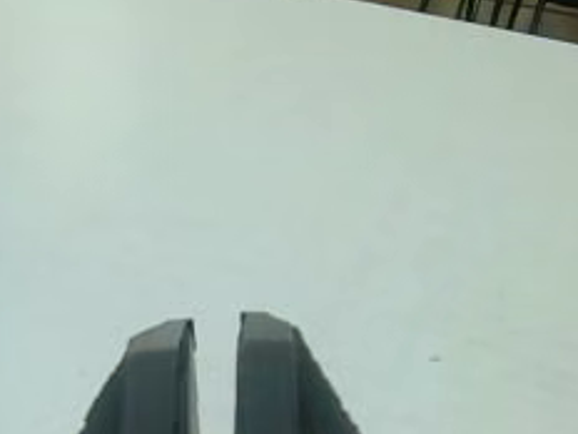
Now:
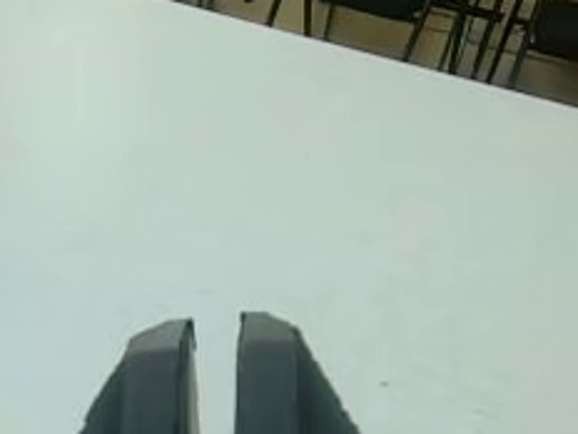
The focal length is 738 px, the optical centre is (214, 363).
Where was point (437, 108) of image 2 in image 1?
[466, 61]
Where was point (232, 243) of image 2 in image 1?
[259, 212]
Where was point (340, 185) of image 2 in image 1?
[369, 146]
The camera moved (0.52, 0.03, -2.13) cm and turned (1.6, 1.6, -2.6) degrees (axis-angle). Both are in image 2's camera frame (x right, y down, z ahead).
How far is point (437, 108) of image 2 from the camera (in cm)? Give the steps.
In image 1: (466, 61)
Lens distortion: small
Corrected for the turn = (466, 61) rotated by (-1.6, -1.6, 2.6) degrees = (453, 98)
Parallax in x = 453 - 437 = 16 px
Pixels from centre = 453 - 214 = 239 px
Depth = (focal length * move right - pixels from centre * move ahead) / parallax = (738 * 0.52 - 239 * (-2.13)) / 16 = (383.76 - (-509.07)) / 16 = 892.83 / 16 = 55.8 cm
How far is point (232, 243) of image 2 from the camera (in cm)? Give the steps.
In image 1: (259, 212)
Lens distortion: small
Corrected for the turn = (259, 212) rotated by (-1.6, -1.6, 2.6) degrees = (244, 235)
Parallax in x = 244 - 232 = 12 px
Pixels from centre = 244 - 214 = 30 px
Depth = (focal length * move right - pixels from centre * move ahead) / parallax = (738 * 0.52 - 30 * (-2.13)) / 12 = (383.76 - (-63.9)) / 12 = 447.66 / 12 = 37.3 cm
